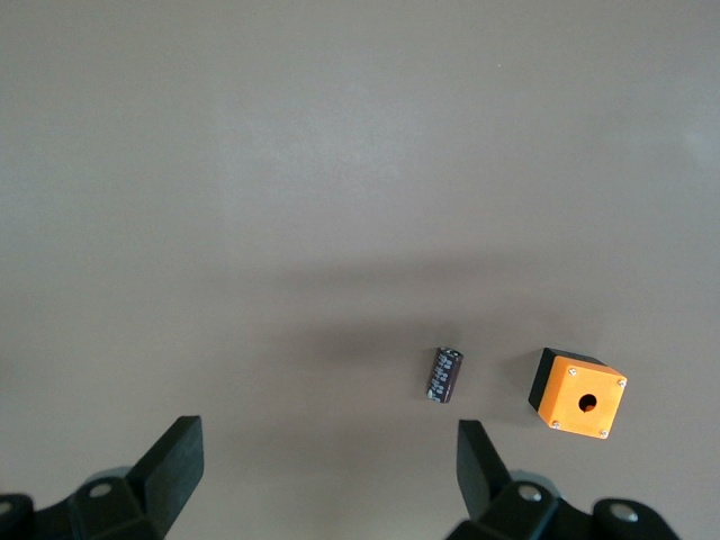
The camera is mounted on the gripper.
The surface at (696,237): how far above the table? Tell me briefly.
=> Relative to the table, the height of the surface at (696,237) is 0 cm.
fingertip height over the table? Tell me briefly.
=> The tool tip's height over the table is 37 cm.
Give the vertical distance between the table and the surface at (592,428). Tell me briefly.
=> Relative to the table, the height of the surface at (592,428) is 6 cm.
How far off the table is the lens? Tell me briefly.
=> The camera is 52 cm above the table.
